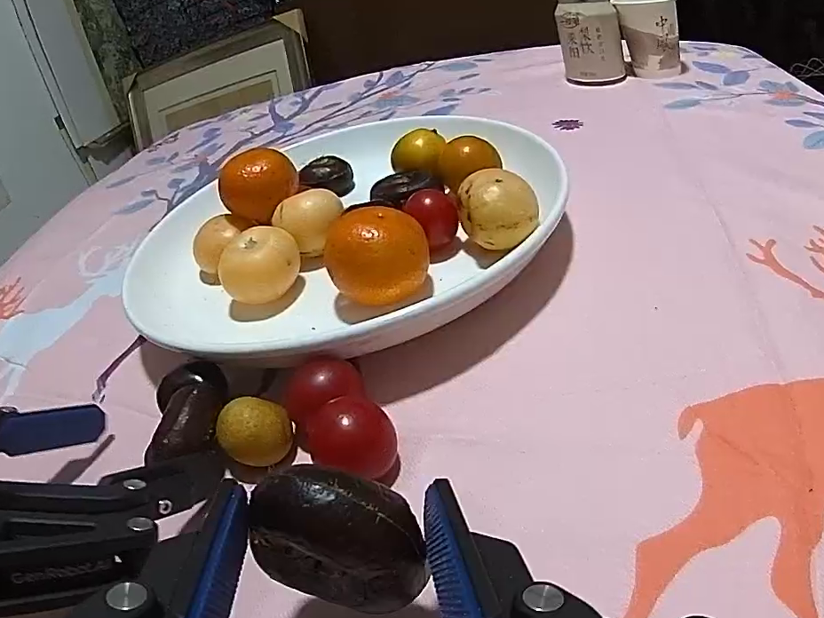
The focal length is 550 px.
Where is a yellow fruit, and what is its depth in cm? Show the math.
Pixel: (253, 431)
Edges: (255, 398), (255, 467)
Apparent size = 467 - 398 = 69 px
Physical size ≈ 2.6 cm
Distance = focal length · physical size / apparent size = 550 · 2.6 / 69 = 20.7 cm
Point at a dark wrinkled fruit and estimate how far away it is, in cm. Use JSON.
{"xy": [338, 540], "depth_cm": 11.0}
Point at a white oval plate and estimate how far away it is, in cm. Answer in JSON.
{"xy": [194, 319], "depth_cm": 29.3}
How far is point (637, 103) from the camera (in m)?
0.388
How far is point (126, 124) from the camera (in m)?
1.615
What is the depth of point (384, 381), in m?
0.226
